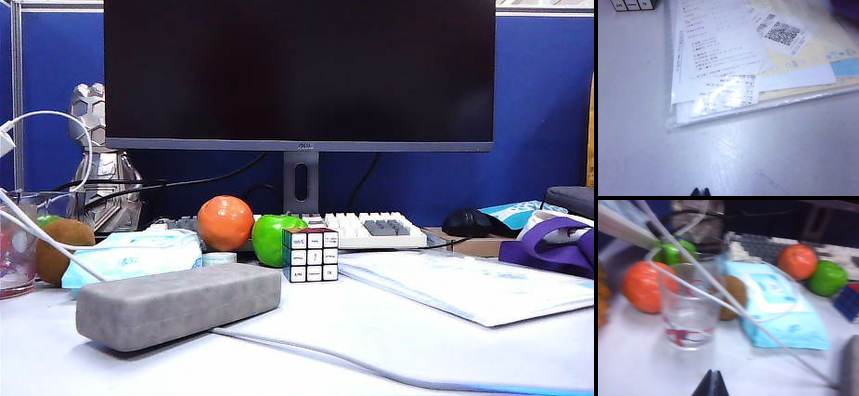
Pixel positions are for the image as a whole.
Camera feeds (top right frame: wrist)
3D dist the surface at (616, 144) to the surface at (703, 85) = 4 inches.
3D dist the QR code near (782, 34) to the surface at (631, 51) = 7 inches.
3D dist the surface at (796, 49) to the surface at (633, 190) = 7 inches.
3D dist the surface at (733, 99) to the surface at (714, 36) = 3 inches.
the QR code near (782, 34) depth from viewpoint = 10 inches.
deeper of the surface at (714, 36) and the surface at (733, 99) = The surface at (714, 36).
